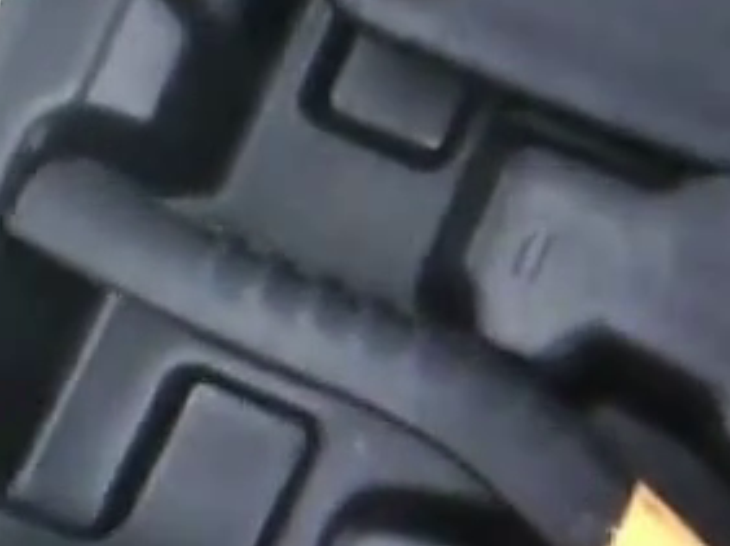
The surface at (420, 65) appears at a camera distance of 14.4cm.
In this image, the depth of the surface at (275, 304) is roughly 12.4cm.
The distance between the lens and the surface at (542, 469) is 11.3cm.
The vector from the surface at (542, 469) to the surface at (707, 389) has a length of 1.8cm.
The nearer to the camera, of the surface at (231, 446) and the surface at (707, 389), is the surface at (707, 389).
